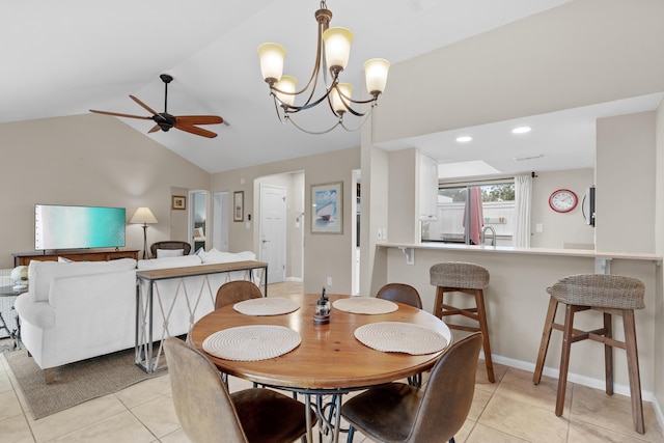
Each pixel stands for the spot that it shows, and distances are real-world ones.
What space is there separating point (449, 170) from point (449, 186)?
30cm

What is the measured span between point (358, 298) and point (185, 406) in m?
1.15

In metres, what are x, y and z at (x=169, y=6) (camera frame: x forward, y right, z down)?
(2.38, -1.20, -1.59)

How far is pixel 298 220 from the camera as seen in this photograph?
686cm

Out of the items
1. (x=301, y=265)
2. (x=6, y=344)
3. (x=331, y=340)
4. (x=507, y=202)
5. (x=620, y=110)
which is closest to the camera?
(x=331, y=340)

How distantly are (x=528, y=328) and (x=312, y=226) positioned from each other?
10.9 feet

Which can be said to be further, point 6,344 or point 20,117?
point 20,117

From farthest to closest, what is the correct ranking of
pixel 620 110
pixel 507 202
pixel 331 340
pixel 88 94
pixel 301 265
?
pixel 301 265 > pixel 507 202 > pixel 88 94 > pixel 620 110 > pixel 331 340

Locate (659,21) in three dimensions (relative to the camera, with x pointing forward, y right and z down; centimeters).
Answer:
(187, 190, -116)

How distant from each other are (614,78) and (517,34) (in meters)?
0.69

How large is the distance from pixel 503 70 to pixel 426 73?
0.61m

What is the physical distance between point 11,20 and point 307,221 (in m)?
3.84

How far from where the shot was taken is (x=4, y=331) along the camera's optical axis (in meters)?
3.25

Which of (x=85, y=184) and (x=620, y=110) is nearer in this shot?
(x=620, y=110)

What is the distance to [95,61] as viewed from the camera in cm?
303

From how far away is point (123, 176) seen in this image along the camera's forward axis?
233 inches

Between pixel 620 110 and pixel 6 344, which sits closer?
pixel 620 110

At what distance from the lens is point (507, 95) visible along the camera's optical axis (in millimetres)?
2355

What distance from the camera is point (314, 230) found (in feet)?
17.0

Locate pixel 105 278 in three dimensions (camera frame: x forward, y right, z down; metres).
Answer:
(2.55, -1.80, 0.45)

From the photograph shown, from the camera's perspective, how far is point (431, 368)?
3.60 feet

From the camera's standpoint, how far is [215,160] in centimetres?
638

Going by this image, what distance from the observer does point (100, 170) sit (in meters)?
5.62
